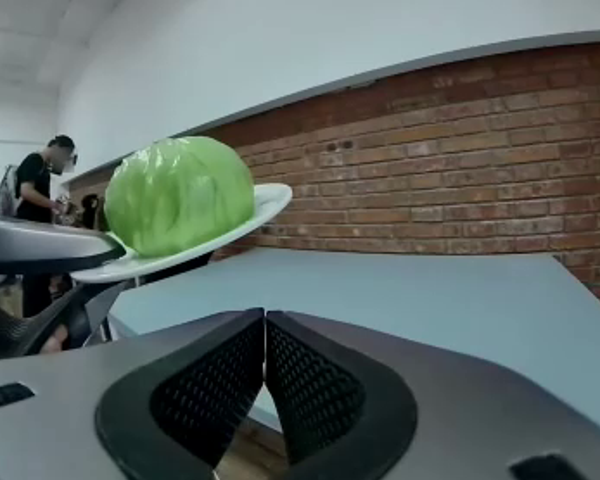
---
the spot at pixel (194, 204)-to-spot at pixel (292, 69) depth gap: 75.9 cm
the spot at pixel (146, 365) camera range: 6.7 cm
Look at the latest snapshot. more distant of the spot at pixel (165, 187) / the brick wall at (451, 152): the brick wall at (451, 152)
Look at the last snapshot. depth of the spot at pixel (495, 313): 49.7 cm
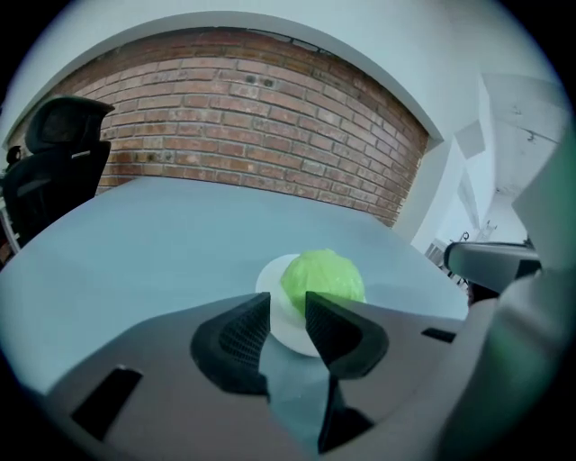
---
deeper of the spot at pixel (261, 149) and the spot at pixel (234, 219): the spot at pixel (261, 149)
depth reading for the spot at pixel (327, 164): 57.7 cm
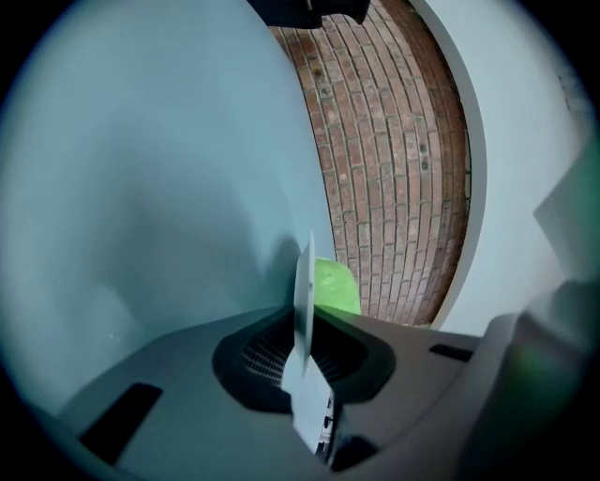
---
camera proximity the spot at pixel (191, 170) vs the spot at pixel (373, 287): the spot at pixel (191, 170)
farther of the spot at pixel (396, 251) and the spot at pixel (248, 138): the spot at pixel (396, 251)
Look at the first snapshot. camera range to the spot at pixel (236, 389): 9.5 cm
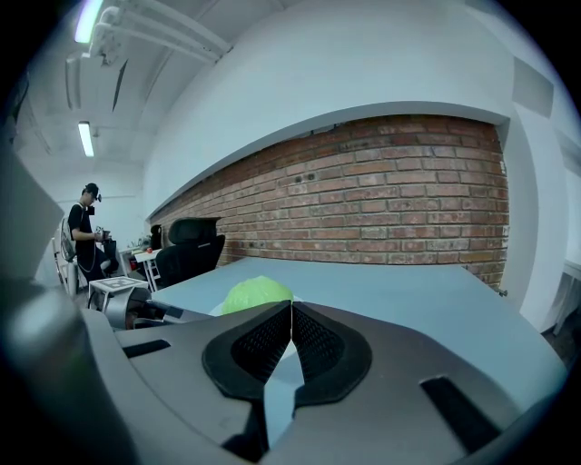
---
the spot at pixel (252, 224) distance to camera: 86.8 cm
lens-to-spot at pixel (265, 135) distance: 58.3 cm
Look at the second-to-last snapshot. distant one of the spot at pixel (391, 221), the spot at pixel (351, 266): the spot at pixel (351, 266)
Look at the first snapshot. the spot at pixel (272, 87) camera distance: 93.7 cm
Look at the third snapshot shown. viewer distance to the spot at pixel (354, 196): 55.6 cm
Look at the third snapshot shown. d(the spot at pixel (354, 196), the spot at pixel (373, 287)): 50.8 cm
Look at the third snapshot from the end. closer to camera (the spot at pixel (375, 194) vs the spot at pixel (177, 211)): the spot at pixel (177, 211)
